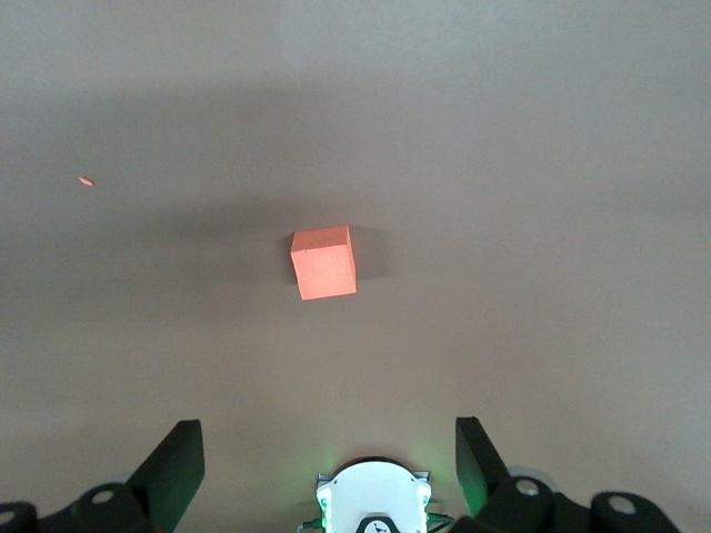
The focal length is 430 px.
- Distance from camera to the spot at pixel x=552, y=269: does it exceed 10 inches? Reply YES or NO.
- YES
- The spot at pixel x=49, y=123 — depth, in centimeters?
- ~45.3 centimeters
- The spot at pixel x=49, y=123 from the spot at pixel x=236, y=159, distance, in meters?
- ~0.198 meters
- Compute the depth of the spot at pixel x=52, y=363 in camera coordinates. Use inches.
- ~23.7 inches
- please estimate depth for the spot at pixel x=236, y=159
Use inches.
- ~18.6 inches
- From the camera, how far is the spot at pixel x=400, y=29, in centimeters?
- ~41.4 centimeters
